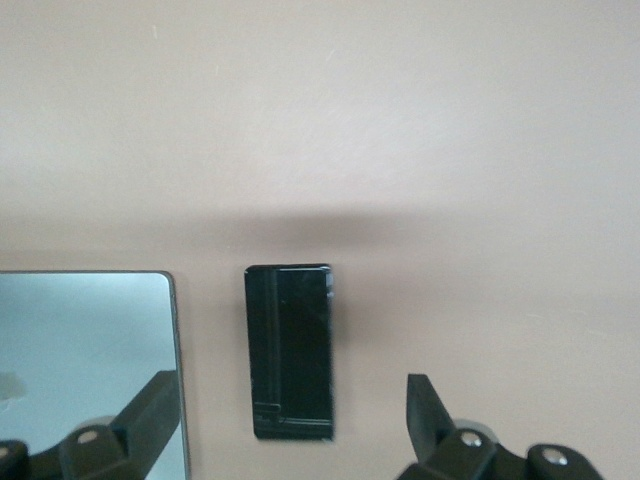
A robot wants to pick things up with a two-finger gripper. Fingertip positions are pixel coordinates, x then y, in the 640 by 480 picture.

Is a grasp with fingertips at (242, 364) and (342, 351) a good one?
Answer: Yes

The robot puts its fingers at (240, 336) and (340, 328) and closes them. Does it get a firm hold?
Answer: Yes

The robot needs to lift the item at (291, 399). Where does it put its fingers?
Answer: [[239, 351], [343, 351]]

